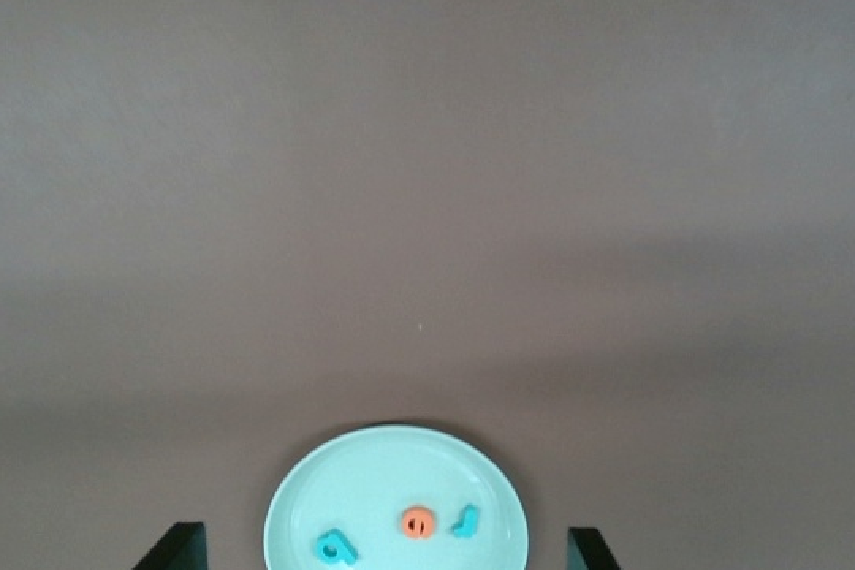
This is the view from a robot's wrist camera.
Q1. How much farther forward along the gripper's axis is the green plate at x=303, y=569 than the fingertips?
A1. 303 millimeters

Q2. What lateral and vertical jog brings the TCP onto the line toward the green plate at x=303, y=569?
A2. 89 millimeters to the left; 176 millimeters down

